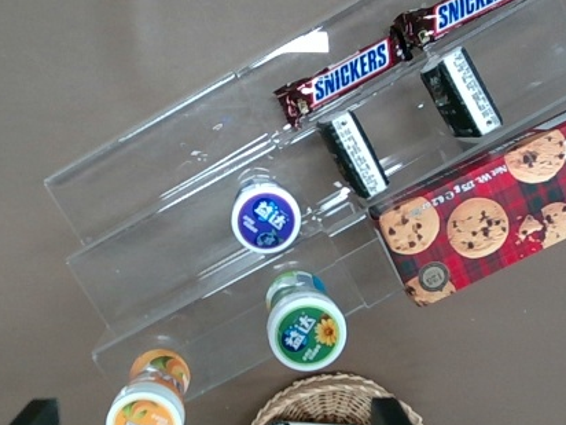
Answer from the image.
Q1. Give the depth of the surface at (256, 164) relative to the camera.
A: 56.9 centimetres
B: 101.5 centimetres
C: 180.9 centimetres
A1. A

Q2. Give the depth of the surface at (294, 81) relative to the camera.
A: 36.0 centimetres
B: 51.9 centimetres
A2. B

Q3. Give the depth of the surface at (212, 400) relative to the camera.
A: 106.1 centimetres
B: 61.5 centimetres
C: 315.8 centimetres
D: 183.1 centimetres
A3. B

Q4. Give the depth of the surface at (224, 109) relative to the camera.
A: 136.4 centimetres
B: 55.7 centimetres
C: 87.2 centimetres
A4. B

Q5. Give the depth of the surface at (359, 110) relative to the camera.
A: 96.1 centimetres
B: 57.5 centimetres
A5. B

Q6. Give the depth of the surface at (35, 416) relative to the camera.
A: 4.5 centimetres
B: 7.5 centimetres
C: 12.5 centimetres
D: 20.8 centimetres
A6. C

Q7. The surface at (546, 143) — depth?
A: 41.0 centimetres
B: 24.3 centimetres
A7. A

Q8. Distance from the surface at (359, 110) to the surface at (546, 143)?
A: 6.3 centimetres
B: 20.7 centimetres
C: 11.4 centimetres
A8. B

